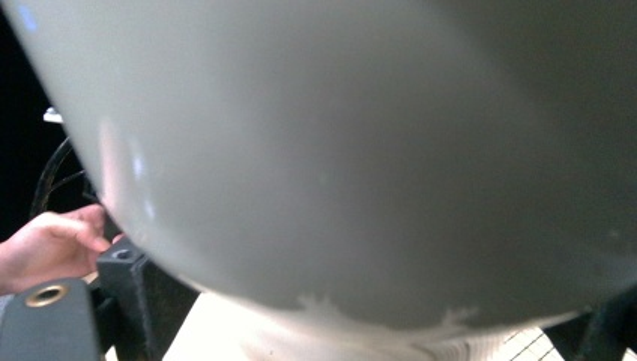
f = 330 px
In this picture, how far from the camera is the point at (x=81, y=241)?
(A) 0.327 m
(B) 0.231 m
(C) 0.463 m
(A)

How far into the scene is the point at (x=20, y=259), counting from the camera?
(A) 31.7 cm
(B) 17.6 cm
(A)

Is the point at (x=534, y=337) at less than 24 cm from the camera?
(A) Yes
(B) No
(B)

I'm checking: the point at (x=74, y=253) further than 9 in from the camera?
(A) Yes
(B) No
(A)

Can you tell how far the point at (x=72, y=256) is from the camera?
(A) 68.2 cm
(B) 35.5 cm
(B)

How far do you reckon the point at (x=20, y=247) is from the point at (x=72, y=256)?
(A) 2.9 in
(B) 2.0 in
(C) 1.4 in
(B)

